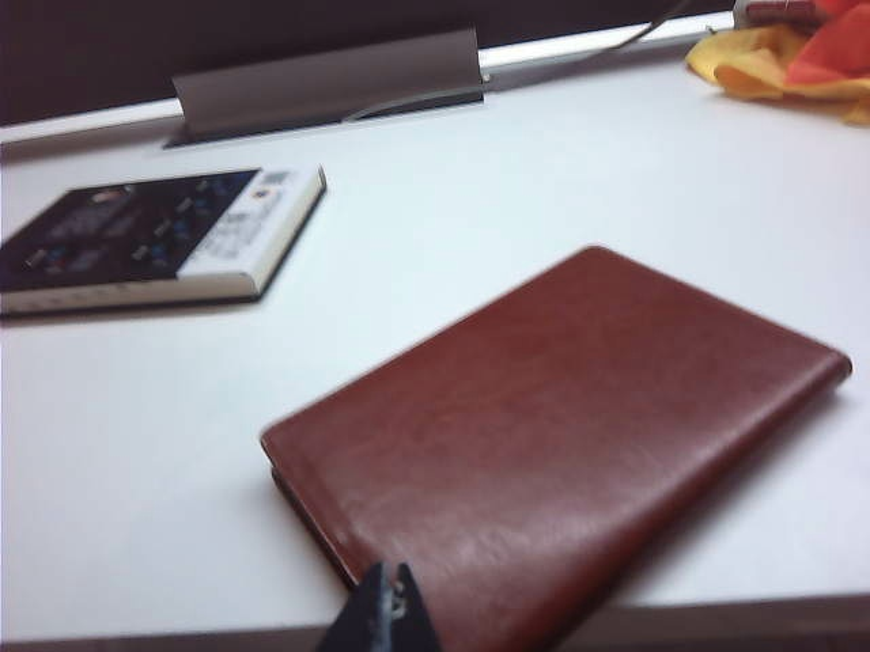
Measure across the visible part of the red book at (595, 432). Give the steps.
Real size ≈ 21.6 cm
Opposite edges: (342, 577), (782, 327)
Size in the image = √((782 - 342)² + (577 - 327)²) = 506 px
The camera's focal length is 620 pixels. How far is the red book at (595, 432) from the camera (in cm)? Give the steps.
Depth = focal length · real size / size in the image = 620 · 21.6 / 506 = 26.5 cm
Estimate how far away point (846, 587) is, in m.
0.205
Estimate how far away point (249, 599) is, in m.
0.236
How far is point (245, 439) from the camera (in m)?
0.307
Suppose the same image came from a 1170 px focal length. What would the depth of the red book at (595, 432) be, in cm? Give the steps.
Depth = focal length · real size / size in the image = 1170 · 21.6 / 506 = 49.9 cm
